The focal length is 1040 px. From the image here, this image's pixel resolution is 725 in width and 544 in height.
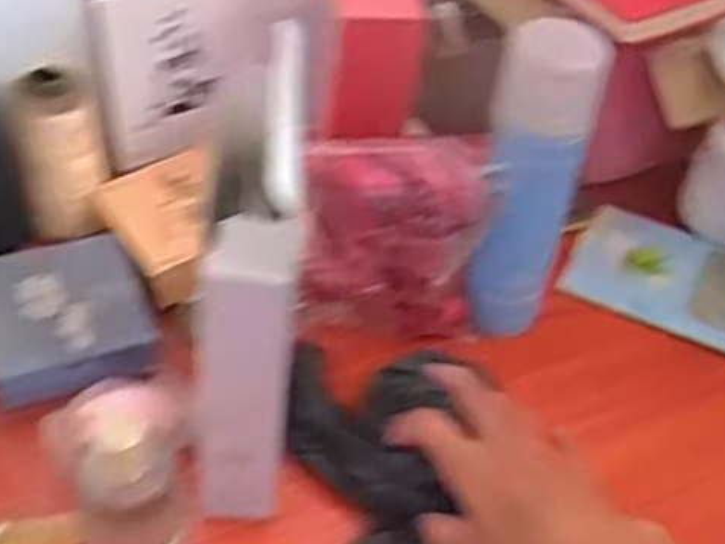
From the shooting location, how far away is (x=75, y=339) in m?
0.59

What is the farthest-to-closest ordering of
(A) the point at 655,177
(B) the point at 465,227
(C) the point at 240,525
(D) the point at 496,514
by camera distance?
1. (A) the point at 655,177
2. (B) the point at 465,227
3. (C) the point at 240,525
4. (D) the point at 496,514

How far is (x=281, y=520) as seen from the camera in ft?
1.78

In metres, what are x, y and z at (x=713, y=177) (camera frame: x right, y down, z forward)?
(0.240, -0.065, 0.716)

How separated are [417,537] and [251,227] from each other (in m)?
0.20

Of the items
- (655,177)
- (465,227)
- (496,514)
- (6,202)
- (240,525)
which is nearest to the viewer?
(496,514)

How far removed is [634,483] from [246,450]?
1.328 ft

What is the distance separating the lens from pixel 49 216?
0.68 meters

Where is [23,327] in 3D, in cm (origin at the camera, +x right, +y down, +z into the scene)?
(-19.2, 3.2, 59.0)

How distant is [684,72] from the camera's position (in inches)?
26.77

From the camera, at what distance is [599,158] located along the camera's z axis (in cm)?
77.5

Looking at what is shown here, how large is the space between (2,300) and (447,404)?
0.26 meters

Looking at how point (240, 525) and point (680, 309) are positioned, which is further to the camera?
point (680, 309)

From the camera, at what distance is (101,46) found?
66.8 centimetres

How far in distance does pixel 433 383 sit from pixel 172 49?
0.936 feet

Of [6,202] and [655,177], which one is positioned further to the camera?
[655,177]

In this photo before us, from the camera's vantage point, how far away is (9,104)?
63.8 centimetres

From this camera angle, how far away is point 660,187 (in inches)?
29.56

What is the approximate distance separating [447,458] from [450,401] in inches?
1.76

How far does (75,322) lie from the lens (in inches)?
23.38

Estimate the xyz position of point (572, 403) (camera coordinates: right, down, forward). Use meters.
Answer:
(0.166, 0.104, 0.819)

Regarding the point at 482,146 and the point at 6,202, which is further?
the point at 6,202

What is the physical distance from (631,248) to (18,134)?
0.42m
